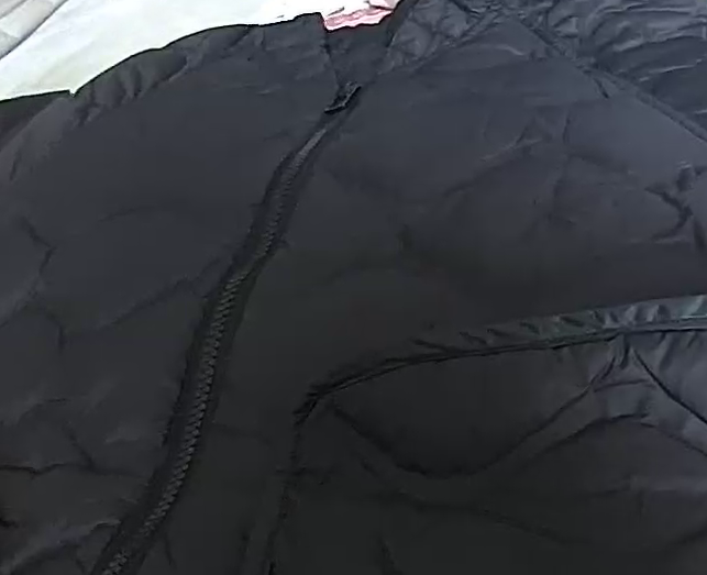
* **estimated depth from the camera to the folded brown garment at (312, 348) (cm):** Folded brown garment not found
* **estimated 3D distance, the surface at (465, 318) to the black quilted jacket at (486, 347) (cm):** 4.0
